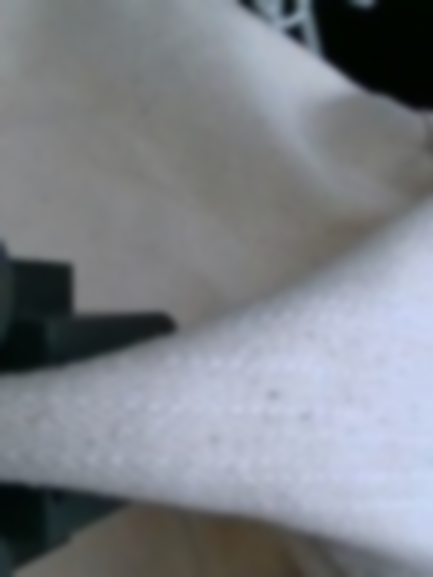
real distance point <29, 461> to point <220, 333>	2.2 cm
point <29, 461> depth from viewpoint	7.7 cm
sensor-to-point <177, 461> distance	8.0 cm
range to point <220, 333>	8.4 cm
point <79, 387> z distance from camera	7.8 cm
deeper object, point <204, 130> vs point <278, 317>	point <204, 130>
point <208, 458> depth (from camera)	8.1 cm
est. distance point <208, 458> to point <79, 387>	1.4 cm
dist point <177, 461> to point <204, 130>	8.7 cm
